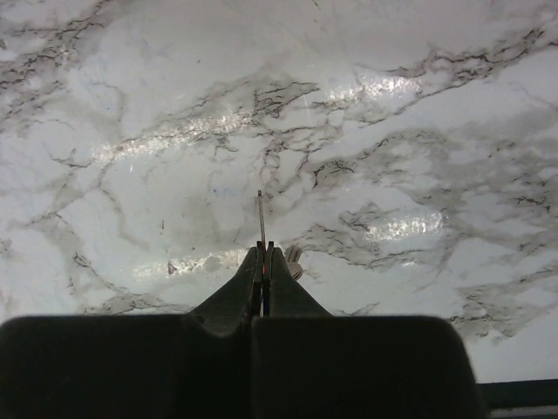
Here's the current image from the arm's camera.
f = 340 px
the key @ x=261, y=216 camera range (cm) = 22
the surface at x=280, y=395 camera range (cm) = 3
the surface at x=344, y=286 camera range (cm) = 22
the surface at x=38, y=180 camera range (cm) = 24
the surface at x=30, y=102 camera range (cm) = 23
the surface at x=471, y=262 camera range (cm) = 21
